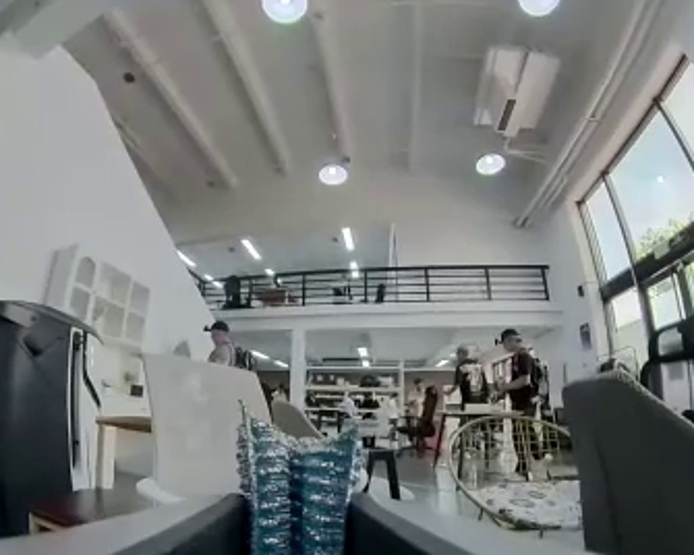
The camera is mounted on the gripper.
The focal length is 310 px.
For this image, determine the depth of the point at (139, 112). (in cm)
approx. 408.9 centimetres
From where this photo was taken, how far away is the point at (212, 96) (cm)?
approx. 428.2 centimetres
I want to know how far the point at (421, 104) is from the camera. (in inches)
approx. 173.9 inches
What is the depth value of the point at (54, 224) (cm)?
approx. 191.8 centimetres
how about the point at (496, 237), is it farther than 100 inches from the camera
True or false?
true
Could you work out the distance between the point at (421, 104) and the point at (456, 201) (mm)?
approx. 1825 millimetres
